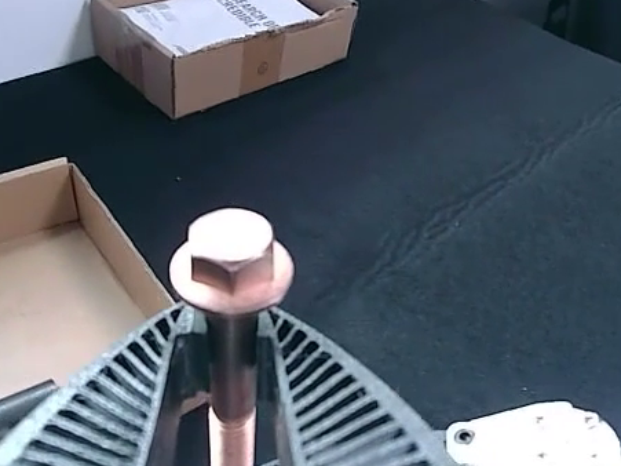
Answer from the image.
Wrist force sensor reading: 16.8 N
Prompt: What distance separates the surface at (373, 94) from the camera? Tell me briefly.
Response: Roughly 0.538 metres from the viewpoint.

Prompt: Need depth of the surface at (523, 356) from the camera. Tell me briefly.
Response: I'd say 0.356 metres.

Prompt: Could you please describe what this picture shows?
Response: A gripper with two ribbed grey fingers holds a copper-coloured hex-head bolt above a dark cloth, with two open cardboard boxes on the left and a white part at the lower right.

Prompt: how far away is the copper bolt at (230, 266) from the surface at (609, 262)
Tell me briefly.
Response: About 0.392 metres, straight-line.

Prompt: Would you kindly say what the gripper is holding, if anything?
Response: The gripper is holding a copper-coloured bolt with a hexagonal flanged head, pointing head-up.

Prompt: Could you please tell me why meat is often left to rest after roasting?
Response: Resting helps the meat keep more of its juices when it is carved.

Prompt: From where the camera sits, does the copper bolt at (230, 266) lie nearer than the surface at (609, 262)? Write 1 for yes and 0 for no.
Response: 1

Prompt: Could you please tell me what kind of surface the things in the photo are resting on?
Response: They are resting on a surface covered with dark, slightly wrinkled fabric.

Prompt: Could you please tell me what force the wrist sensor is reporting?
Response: The wrist sensor is reporting a force of 16.8 N.

